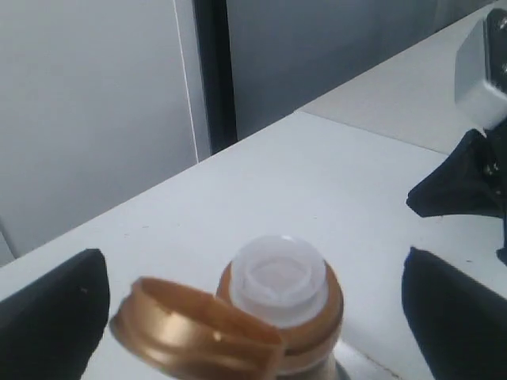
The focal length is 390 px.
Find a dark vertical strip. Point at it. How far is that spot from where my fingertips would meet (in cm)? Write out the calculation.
Where the fingertips would meet: pixel (257, 276), depth: about 12.0 cm
Dark vertical strip: pixel (211, 21), depth: about 93.1 cm
Ahead = object depth - fingertip depth = 93.1 - 12.0 = 81.1 cm
Right of the fingertips: about -9.7 cm
Down from the fingertips: about -39.0 cm
Total distance = sqrt(ahead^2 + right^2 + down^2) = sqrt(81.1^2 + (-9.7)^2 + (-39.0)^2) = 90.5 cm
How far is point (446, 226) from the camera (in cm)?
48.5
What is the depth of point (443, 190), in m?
0.288
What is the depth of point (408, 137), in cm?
67.9
